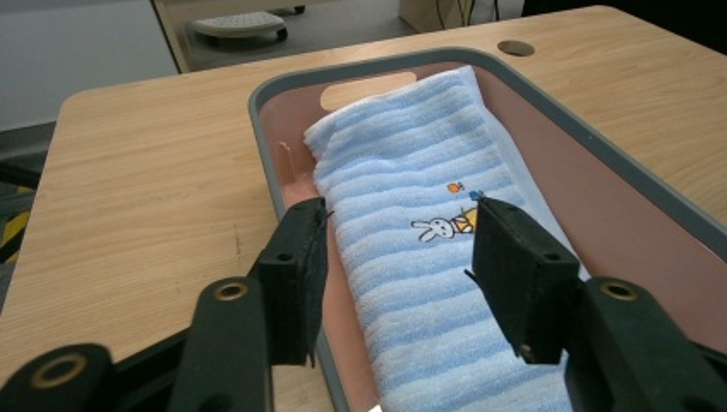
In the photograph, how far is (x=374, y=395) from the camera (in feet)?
0.674

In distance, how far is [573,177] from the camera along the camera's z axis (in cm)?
24.2

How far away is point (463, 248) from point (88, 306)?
251mm

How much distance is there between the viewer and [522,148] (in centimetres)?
28.0

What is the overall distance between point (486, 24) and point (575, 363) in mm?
586

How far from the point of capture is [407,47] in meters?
0.501

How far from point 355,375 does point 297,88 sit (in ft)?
0.655

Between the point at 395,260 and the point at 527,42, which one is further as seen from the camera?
the point at 527,42

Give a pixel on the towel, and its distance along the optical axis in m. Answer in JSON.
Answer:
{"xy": [429, 258], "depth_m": 0.241}

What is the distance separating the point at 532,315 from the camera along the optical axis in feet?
0.243

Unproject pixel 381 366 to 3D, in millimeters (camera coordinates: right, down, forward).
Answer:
(10, 87, 201)

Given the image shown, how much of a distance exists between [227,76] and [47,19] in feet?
3.364

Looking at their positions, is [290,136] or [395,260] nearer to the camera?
[395,260]

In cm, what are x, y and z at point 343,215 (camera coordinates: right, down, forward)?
(-1.4, 0.7, 26.3)

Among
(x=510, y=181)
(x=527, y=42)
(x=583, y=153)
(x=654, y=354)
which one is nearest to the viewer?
(x=654, y=354)

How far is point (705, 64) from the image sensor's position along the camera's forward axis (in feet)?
1.559

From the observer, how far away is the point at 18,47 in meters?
1.065

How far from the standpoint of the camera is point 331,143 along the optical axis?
0.954ft
